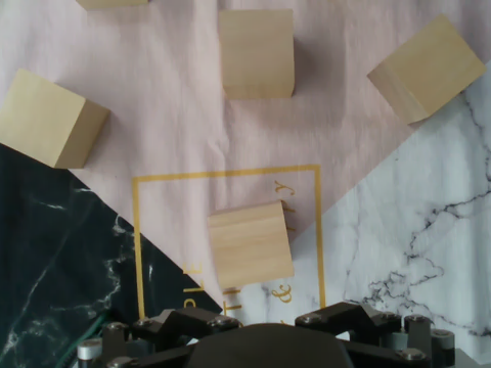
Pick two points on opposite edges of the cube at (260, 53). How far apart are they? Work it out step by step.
Actual span ≈ 5.7 cm
Edge pixels: (221, 55), (293, 53)
Apparent span = √((293 − 221)² + (55 − 53)²) = 72 px
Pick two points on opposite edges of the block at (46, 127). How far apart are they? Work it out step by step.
Actual span ≈ 5.9 cm
Edge pixels: (32, 157), (65, 89)
Apparent span = √((65 − 32)² + (157 − 89)²) = 76 px
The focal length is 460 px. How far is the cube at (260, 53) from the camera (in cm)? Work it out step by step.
Depth = focal length × actual span / apparent span = 460 × 5.7 / 72 = 36.4 cm
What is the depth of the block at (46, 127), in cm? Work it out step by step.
Depth = focal length × actual span / apparent span = 460 × 5.9 / 76 = 35.7 cm
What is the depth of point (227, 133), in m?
0.423
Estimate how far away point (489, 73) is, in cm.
42.8
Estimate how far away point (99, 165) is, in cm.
42.1
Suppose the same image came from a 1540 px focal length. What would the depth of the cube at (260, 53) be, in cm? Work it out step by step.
Depth = focal length × actual span / apparent span = 1540 × 5.7 / 72 = 121.9 cm
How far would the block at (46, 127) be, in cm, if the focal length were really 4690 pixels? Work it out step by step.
Depth = focal length × actual span / apparent span = 4690 × 5.9 / 76 = 364.1 cm
